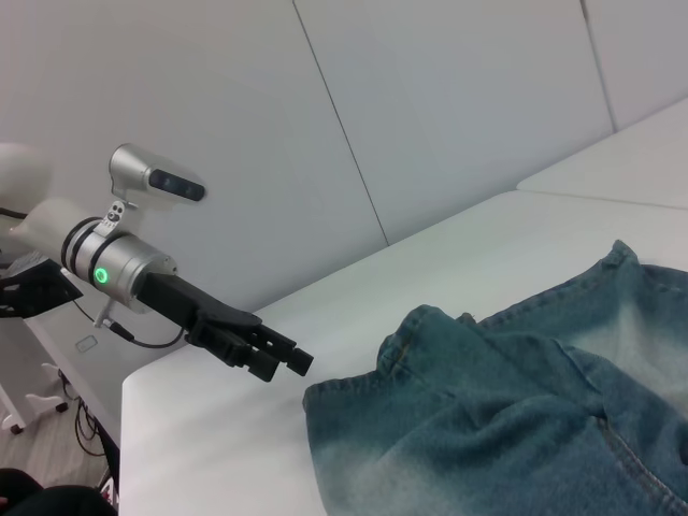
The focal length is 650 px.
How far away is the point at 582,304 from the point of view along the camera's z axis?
54.1 centimetres

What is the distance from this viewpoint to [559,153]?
98.5 cm

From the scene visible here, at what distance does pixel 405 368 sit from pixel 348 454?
0.095 metres

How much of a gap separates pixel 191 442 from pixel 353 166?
1.452ft

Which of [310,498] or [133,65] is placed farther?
[133,65]

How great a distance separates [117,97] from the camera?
77.6cm

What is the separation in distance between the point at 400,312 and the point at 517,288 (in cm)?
12.7

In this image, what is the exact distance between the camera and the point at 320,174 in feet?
2.896

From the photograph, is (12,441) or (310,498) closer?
(310,498)

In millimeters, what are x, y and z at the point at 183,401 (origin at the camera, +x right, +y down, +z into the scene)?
(-179, 151, 698)

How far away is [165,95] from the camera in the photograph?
0.792m

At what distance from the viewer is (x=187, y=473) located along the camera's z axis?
0.549 meters

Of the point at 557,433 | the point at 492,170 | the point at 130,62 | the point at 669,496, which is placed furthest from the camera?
the point at 492,170

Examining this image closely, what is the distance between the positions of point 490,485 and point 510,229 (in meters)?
0.462

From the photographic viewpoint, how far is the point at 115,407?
1816 mm

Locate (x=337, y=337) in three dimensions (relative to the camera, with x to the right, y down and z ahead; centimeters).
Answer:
(-1.5, 8.3, 69.7)

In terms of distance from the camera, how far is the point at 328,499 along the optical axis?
0.441 meters

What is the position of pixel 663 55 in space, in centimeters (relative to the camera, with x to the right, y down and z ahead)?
(46.6, -30.5, 97.9)

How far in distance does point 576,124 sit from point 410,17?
309mm

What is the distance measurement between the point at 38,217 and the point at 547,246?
500 mm

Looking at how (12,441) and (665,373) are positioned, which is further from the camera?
(12,441)

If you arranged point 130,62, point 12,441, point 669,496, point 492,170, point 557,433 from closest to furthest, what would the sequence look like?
point 669,496
point 557,433
point 130,62
point 492,170
point 12,441

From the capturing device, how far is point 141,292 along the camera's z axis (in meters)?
0.538
